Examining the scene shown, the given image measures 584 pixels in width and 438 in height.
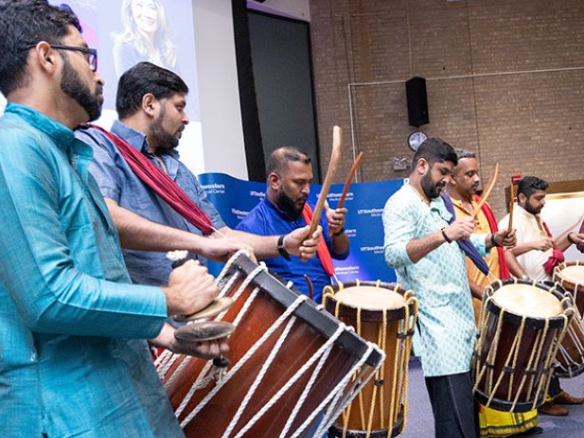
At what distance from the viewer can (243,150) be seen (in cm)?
704

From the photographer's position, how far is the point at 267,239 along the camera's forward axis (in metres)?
2.06

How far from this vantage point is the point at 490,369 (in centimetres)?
321

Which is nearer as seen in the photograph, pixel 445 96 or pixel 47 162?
pixel 47 162

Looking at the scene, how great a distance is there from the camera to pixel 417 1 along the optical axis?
10.8 meters

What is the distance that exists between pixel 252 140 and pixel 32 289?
6189mm

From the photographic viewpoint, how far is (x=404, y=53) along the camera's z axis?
10682 mm

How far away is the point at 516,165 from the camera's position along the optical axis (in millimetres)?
10661

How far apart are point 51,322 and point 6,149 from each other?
10.9 inches

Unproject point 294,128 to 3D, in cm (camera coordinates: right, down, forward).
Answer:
(4, -125, 964)

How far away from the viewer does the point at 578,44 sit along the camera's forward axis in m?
10.8

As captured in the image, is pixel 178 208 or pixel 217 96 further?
pixel 217 96

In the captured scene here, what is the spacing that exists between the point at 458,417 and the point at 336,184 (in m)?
4.47

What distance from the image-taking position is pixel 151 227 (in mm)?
1712

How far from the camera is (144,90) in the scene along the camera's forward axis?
7.05 ft

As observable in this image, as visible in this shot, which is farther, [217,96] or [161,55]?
[217,96]

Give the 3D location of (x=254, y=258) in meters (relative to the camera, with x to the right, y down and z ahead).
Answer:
(-0.09, 0.09, 1.58)

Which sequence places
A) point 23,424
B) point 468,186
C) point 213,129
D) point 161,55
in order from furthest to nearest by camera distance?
point 213,129 > point 161,55 > point 468,186 > point 23,424

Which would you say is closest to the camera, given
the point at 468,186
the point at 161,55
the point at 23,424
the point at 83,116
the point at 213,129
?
the point at 23,424

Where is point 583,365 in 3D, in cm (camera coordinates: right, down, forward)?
(176, 88, 419)

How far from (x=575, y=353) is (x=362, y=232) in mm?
3364

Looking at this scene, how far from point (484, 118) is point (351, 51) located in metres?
2.28

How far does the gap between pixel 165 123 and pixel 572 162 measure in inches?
386
